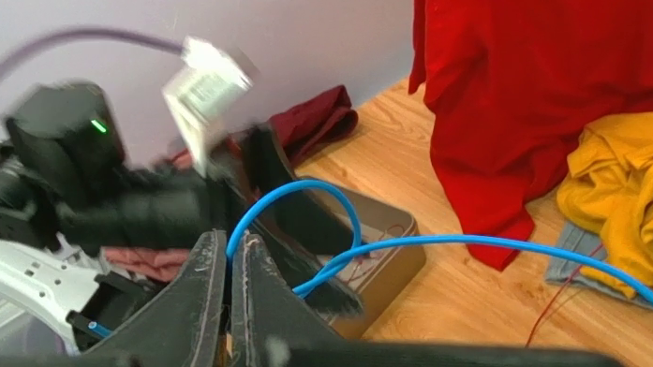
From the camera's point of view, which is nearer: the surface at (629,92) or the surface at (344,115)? It's the surface at (629,92).
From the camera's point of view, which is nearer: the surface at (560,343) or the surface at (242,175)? It's the surface at (242,175).
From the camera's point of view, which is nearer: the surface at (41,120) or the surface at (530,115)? It's the surface at (41,120).
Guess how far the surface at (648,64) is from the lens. About 25.9 inches.
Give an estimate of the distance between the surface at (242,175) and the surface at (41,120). About 5.0 inches apart.
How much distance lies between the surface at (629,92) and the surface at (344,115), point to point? Roughly 13.5 inches.
